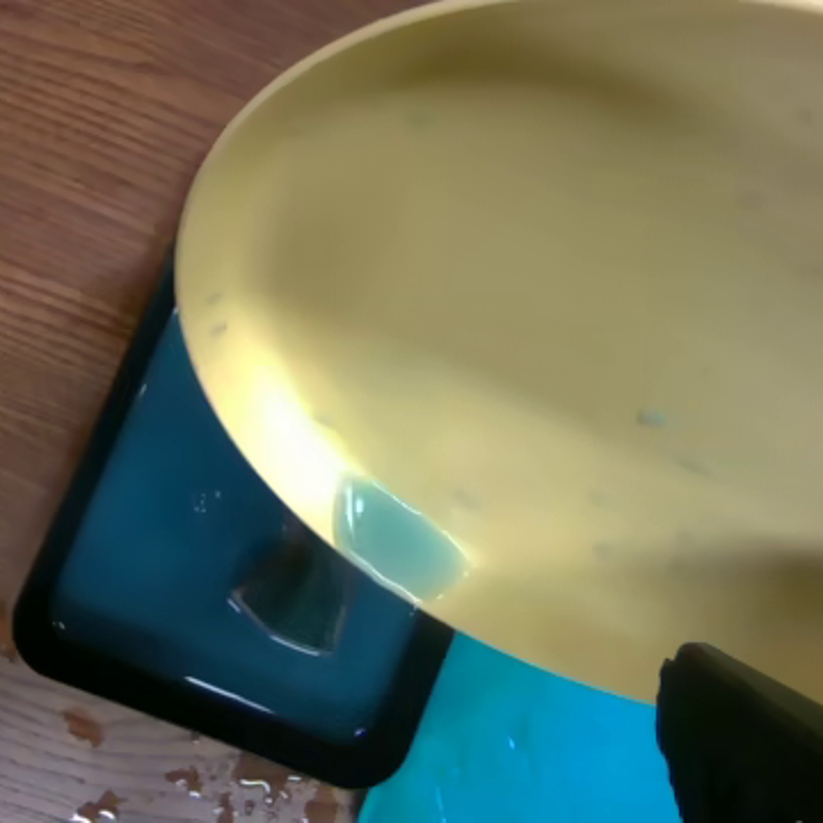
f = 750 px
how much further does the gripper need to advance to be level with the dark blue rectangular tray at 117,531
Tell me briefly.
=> 22.5 cm forward.
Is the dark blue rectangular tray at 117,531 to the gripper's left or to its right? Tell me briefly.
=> Left, I think.
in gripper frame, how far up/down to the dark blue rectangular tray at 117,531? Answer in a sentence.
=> Move 13.6 cm down.
